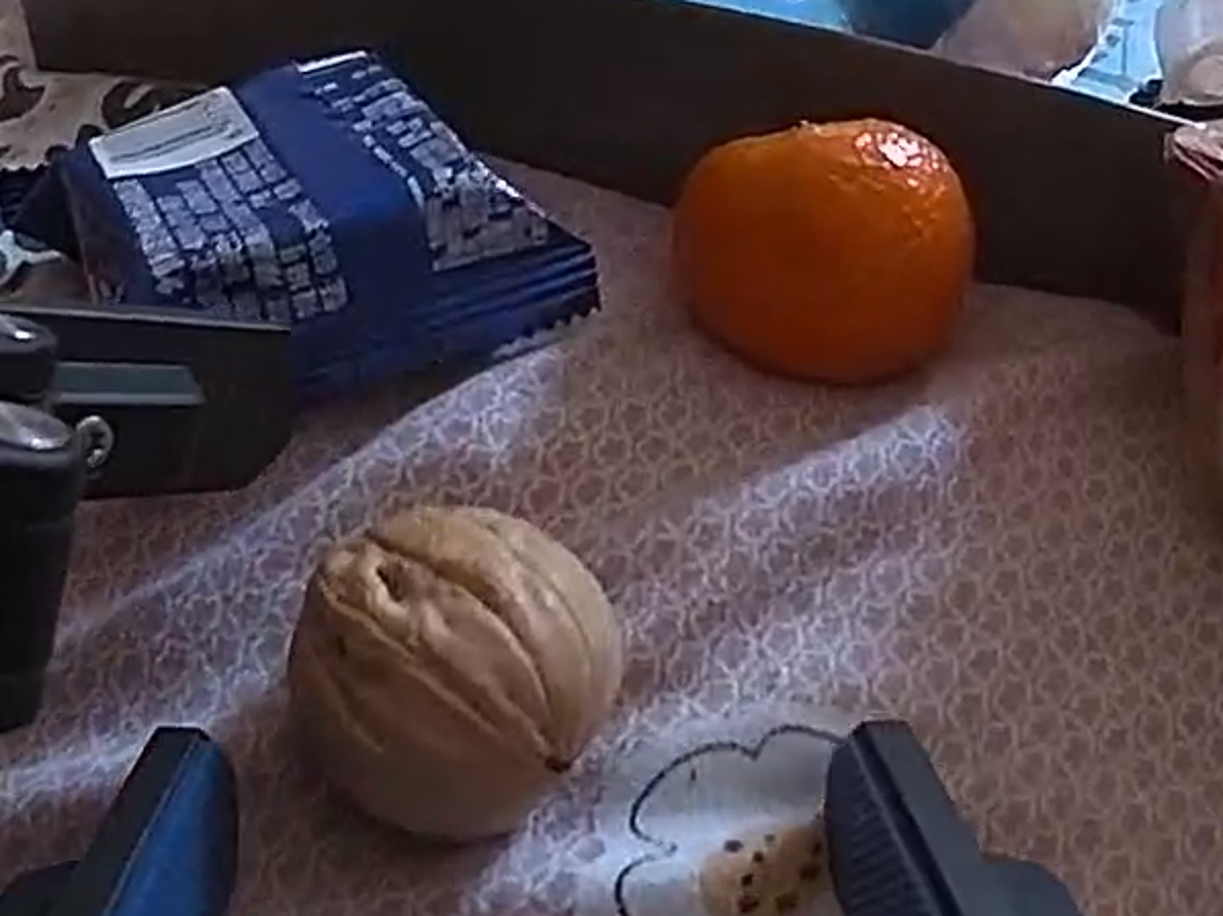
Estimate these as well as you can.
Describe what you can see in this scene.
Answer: Several items rest on a patterned cloth, including a walnut, a citrus fruit and a packet with a block-like print. Parts of a dark device are at the left edge, and a long dark panel runs behind the items. Two gripper fingers reach in from the bottom of the photo.
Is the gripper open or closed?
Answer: Open
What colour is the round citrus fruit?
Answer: Bright orange
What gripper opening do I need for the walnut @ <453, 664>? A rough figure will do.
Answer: 31 mm
